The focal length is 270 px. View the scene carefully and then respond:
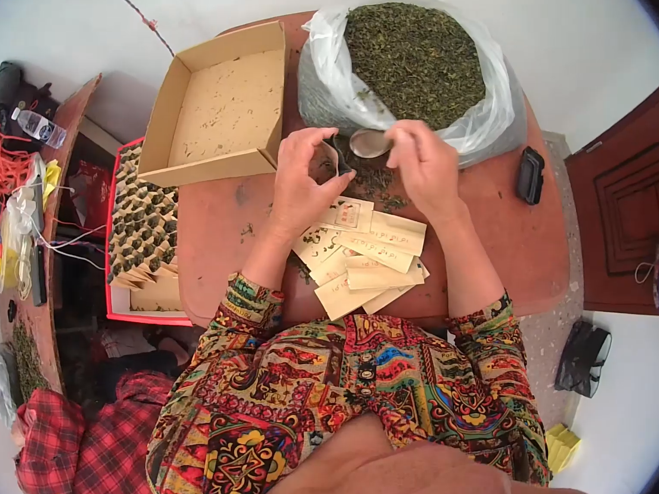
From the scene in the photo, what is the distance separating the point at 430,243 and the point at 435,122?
201mm

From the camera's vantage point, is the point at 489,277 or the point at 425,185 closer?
the point at 425,185

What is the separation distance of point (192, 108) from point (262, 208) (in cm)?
32.5

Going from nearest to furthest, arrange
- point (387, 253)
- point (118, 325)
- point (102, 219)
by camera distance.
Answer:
point (387, 253)
point (102, 219)
point (118, 325)

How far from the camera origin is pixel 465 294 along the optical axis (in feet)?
1.048

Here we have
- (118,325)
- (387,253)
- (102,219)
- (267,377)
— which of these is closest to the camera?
(267,377)

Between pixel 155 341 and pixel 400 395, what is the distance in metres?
1.272

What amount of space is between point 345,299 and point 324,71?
1.047 ft

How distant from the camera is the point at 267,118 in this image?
444mm

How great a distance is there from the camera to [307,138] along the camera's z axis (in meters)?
0.296

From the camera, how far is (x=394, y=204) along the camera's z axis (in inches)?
15.83

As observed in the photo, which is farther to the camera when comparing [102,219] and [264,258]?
[102,219]

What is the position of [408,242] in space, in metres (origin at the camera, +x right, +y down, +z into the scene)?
(0.113, -0.006, 0.366)

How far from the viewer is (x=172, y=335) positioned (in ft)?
3.548

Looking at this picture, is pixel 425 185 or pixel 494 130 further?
pixel 494 130

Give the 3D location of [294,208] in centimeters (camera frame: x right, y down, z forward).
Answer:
(-4.3, -4.7, 31.9)

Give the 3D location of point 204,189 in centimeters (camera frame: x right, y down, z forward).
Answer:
(-23.3, -10.9, 45.1)

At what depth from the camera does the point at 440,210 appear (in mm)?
287

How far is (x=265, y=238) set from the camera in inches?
13.59

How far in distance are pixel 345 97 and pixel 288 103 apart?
0.207 metres

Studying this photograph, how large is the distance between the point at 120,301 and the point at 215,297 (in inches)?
21.05

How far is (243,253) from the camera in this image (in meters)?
0.435

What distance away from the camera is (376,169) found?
16.06 inches
